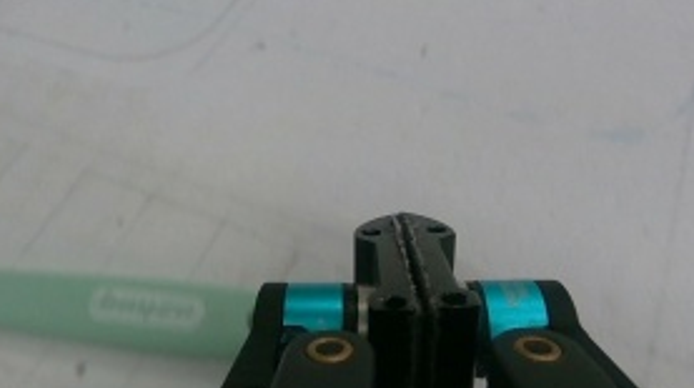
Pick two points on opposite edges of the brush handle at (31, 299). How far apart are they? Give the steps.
Real span ~ 1.3 cm
Endpoints: (28, 331), (35, 274)
Apparent span = sqrt((35 - 28)**2 + (331 - 274)**2) = 57 px
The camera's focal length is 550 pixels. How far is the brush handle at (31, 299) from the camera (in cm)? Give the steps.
Distance = focal length * real span / apparent span = 550 * 1.3 / 57 = 12.5 cm
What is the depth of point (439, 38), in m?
0.157
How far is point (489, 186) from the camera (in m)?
0.134
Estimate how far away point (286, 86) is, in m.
0.149
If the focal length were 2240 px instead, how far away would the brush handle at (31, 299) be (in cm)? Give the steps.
Distance = focal length * real span / apparent span = 2240 * 1.3 / 57 = 51.1 cm
